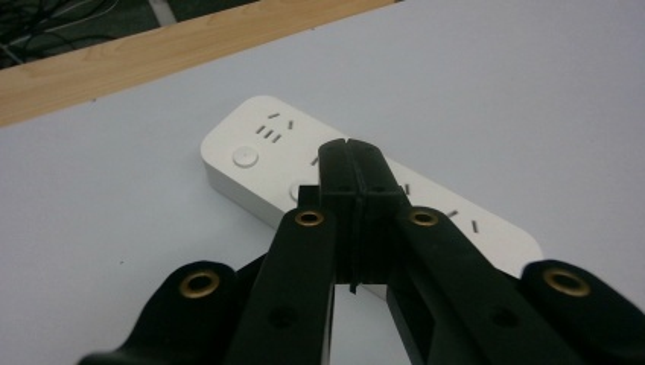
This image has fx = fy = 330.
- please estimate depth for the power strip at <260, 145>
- 205 millimeters.
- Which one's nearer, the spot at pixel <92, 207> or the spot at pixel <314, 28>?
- The spot at pixel <92, 207>.
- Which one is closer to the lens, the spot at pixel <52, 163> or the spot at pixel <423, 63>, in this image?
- The spot at pixel <52, 163>.
